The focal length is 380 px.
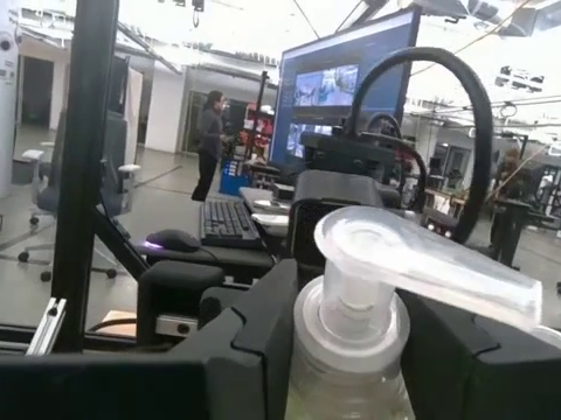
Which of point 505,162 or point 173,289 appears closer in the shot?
point 173,289

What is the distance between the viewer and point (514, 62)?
15.095 ft

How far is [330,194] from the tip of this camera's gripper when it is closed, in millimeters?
118

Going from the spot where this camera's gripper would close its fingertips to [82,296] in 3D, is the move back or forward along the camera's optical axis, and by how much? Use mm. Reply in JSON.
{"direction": "forward", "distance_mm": 431}

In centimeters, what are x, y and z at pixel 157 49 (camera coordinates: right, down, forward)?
(-167.9, -219.9, 530.3)

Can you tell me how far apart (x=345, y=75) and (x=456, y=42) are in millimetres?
4547

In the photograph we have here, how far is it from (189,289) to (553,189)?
5982 mm

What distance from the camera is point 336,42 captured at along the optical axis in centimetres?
108.3

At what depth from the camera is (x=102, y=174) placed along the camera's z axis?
0.519m

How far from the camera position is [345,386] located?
0.274 ft

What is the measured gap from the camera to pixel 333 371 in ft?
0.269

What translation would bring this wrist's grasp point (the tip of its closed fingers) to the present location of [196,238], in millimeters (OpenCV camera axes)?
(-231, 55, 888)

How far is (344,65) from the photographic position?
1.023 meters

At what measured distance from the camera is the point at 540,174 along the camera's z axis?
4788 mm

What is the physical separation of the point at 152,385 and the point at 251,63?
5634 millimetres

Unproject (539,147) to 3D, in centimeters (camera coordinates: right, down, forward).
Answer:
(342.7, -82.8, 478.7)

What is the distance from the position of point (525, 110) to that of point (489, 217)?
1.464m

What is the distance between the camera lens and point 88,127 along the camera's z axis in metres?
0.492

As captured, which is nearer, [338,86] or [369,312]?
[369,312]

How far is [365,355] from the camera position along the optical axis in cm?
8.1

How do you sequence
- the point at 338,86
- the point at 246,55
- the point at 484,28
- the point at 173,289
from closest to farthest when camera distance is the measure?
1. the point at 173,289
2. the point at 338,86
3. the point at 484,28
4. the point at 246,55

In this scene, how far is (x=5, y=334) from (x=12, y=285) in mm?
2474

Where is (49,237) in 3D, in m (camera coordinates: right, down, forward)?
(-2.070, 0.248, 3.543)

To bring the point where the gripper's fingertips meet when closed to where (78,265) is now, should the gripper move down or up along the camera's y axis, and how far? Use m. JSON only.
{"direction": "down", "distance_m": 0.056}

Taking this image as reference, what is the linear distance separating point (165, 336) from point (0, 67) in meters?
4.563

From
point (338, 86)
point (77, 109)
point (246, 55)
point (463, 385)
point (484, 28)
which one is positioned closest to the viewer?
point (463, 385)

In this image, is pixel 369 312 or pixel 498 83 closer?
pixel 369 312
